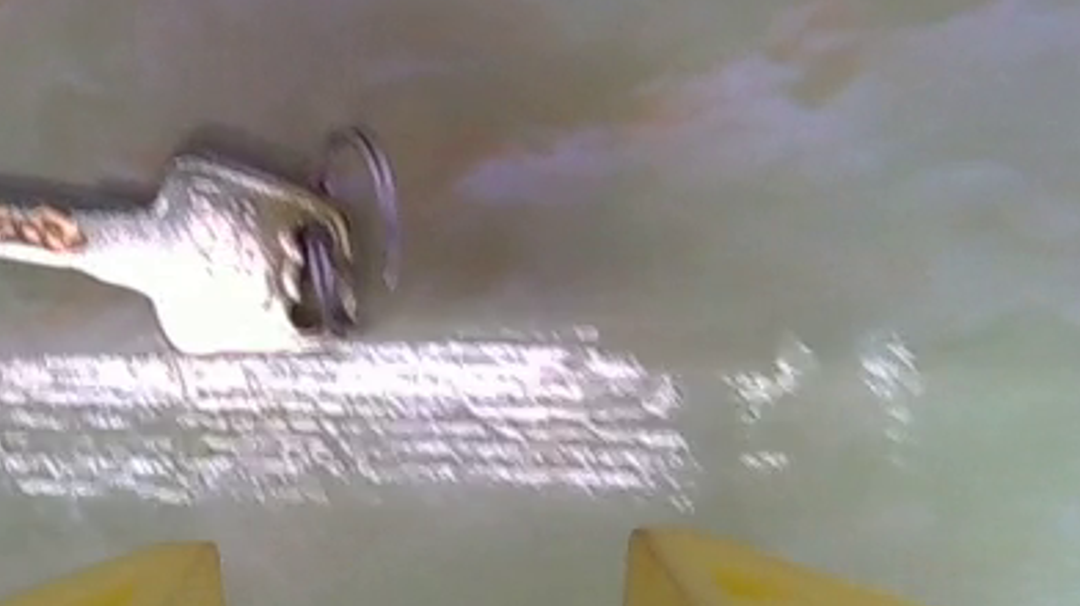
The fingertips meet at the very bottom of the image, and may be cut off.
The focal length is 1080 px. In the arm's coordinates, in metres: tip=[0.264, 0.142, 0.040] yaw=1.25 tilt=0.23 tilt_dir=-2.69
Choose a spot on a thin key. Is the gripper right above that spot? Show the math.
Thin key: pixel (210, 249)
Where the gripper would land: (462, 424)
Gap right in the image ≈ -0.027 m
Gap up in the image ≈ 0.021 m
Image right, in the arm's axes = (cos(yaw), sin(yaw)) = (cos(1.25), sin(1.25)) = (0.315, 0.949)
Image up, in the arm's axes = (-sin(yaw), cos(yaw)) = (-0.949, 0.315)
Move = gap right * image right + gap up * image up = -0.027 * (0.315, 0.949) + 0.021 * (-0.949, 0.315) = (-0.028, -0.019) m
New position = tip + move = (0.264, 0.142) + (-0.028, -0.019) = (0.236, 0.123) m
Distance to move = sqrt((-0.028)^2 + (-0.019)^2) = 0.034 m
Lined up (within 0.02 m)? 0.034 >= 0.02, so no
